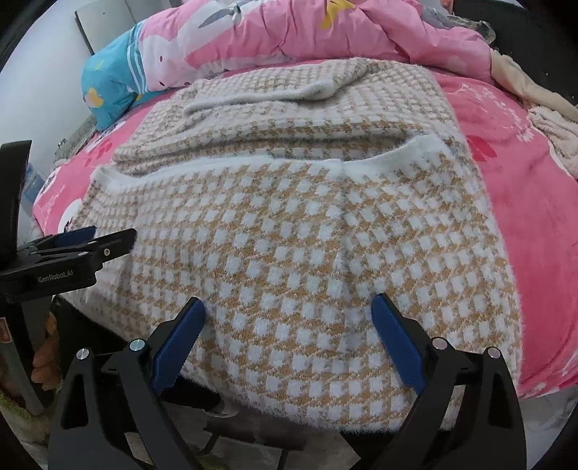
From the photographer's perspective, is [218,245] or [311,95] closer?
[218,245]

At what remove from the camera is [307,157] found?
0.503 ft

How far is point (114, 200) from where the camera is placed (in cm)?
18.4

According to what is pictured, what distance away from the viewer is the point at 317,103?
19.2 centimetres

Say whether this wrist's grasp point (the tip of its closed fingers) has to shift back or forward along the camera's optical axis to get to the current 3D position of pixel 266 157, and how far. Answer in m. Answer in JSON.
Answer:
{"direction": "forward", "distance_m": 0.022}

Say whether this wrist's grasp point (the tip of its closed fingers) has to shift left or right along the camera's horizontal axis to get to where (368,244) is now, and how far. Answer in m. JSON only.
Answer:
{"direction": "right", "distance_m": 0.043}

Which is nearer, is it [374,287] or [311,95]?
[374,287]

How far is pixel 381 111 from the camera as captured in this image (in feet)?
0.491

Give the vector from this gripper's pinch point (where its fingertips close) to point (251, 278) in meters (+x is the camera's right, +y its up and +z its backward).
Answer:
(-0.019, 0.016, 0.018)

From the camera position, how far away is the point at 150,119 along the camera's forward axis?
25.8 centimetres

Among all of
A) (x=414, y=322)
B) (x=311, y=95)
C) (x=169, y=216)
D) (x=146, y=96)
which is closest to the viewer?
(x=414, y=322)

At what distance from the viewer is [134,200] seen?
17.1 cm

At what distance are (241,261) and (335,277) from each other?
0.048m

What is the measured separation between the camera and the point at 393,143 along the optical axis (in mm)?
132

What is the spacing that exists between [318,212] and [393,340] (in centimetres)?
7.5

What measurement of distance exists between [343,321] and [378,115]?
138 millimetres

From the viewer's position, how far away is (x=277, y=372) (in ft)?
0.303

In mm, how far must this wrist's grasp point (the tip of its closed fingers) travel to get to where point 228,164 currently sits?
98

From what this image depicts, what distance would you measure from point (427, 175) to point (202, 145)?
0.176m

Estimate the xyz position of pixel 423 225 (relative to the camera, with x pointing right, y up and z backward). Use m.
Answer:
(0.079, 0.008, -0.111)

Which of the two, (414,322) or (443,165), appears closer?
(414,322)

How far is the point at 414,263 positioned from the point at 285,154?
0.113m

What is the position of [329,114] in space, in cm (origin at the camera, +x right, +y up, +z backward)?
(3.2, 9.4, -14.8)

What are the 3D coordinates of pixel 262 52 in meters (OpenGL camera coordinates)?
(-0.056, 0.439, -0.387)

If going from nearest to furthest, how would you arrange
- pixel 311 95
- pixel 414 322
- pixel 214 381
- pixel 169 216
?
pixel 414 322
pixel 214 381
pixel 169 216
pixel 311 95

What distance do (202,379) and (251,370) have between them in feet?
0.120

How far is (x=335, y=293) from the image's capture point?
0.344ft
